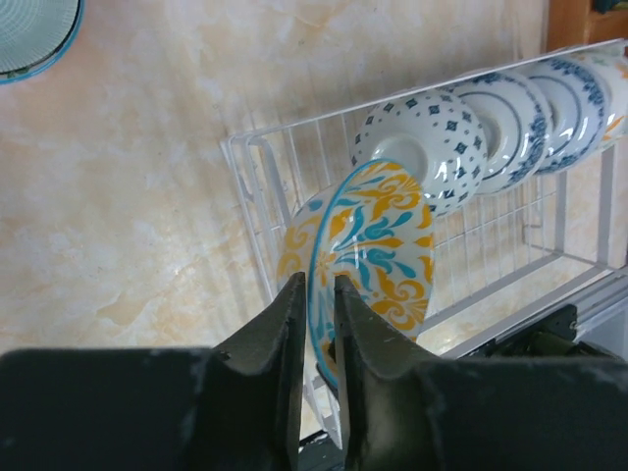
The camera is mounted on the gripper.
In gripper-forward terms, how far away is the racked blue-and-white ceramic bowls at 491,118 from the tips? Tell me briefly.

193 mm more.

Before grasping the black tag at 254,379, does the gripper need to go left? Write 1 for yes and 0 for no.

The camera can't see the black tag from here.

